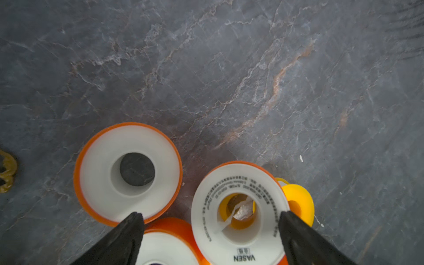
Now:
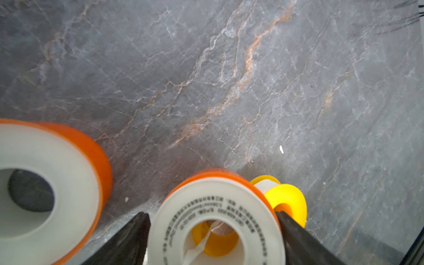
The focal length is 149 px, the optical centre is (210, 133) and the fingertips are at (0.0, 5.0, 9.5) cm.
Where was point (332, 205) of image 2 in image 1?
[349, 215]
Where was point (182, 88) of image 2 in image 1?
[226, 105]
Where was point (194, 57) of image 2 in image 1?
[236, 83]
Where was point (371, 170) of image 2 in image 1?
[389, 187]
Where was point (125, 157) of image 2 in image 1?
[185, 152]
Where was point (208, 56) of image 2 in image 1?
[245, 83]
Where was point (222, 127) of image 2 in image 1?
[254, 136]
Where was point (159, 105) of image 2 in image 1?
[210, 117]
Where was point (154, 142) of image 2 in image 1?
[205, 144]
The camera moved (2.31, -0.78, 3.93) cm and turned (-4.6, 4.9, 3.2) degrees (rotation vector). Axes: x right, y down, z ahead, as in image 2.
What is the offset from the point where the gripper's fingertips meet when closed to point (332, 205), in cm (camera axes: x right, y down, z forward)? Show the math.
Match in image 1: (349, 215)
Lens distortion: small
With the camera's turn undone = (349, 215) rotated by (4.6, -4.9, -3.2) degrees = (326, 188)
Shift in y = 188 - 205 = -17 px
Pixels from centre = 188 - 133 = 55 px
Depth = (focal length * move down - pixels from centre * move ahead) / shift = (149 * (-0.78) - 55 * 3.93) / (-17) = (-116.22 - 216.15) / (-17) = -332.37 / (-17) = 19.6 cm
Right of the camera ~ 16.2 cm
Down from the camera ~ 8.8 cm
Offset = (right, down, depth) - fingertips = (16.2, 8.8, 19.6) - (0.0, 5.0, 9.5) = (16.2, 3.8, 10.1) cm
Is that point where the fingertips would close? no
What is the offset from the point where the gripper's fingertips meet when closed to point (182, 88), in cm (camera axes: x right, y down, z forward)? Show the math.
Match in image 1: (226, 105)
Lens distortion: small
With the camera's turn undone = (226, 105) rotated by (4.6, -4.9, -3.2) degrees = (211, 92)
Shift in x = 211 - 182 = 29 px
Pixels from centre = 211 - 210 = 1 px
Depth = (focal length * move right - pixels from centre * move ahead) / shift = (149 * 2.31 - 1 * 3.93) / 29 = (344.19 - 3.93) / 29 = 340.26 / 29 = 11.7 cm
Right of the camera ~ -2.2 cm
Down from the camera ~ -3.3 cm
Offset = (right, down, depth) - fingertips = (-2.2, -3.3, 11.7) - (0.0, 5.0, 9.5) = (-2.2, -8.3, 2.2) cm
Is that point where the fingertips would close? no
